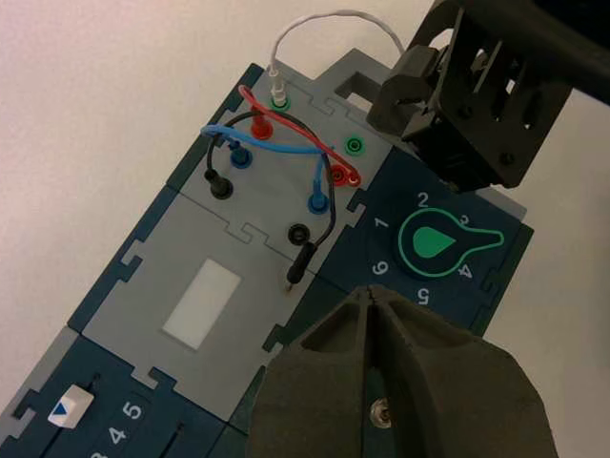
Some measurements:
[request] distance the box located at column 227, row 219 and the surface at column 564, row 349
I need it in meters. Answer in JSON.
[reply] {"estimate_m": 0.299}
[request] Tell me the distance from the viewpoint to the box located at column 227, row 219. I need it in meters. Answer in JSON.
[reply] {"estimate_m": 0.262}
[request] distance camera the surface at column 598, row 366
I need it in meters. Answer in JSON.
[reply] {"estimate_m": 0.330}
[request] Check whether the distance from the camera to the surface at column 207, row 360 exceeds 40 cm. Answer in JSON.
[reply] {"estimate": false}
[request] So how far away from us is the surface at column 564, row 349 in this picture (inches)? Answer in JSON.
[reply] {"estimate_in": 13.1}
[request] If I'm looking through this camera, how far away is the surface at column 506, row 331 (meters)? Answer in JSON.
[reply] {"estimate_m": 0.335}
